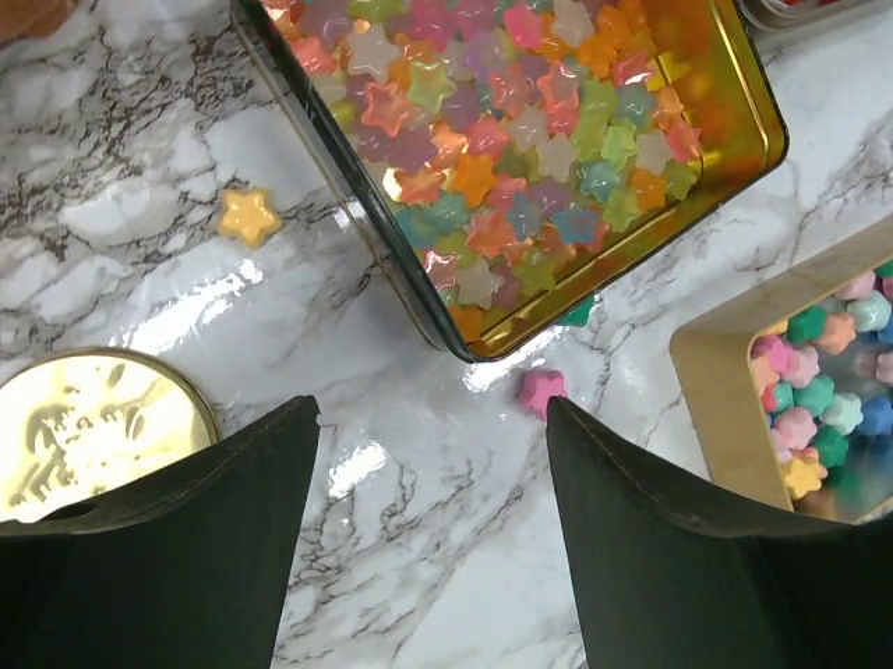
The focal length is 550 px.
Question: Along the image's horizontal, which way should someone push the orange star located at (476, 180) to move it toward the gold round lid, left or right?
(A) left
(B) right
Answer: A

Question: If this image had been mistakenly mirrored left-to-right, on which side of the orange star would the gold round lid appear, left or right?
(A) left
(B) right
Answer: B

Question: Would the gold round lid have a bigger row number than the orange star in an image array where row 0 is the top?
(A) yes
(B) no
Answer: A

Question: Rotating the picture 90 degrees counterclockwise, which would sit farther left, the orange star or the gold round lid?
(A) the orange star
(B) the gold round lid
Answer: A

